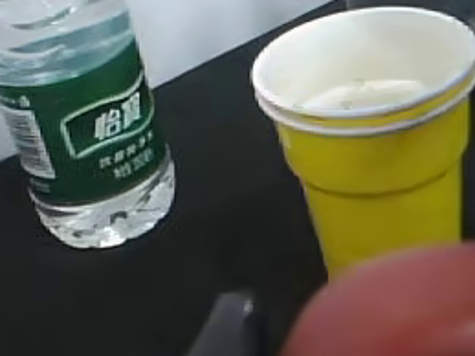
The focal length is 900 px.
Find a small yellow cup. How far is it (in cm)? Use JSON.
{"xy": [365, 89], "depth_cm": 31.8}
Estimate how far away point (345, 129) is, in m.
0.27
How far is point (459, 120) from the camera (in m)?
0.28
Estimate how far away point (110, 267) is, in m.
0.36
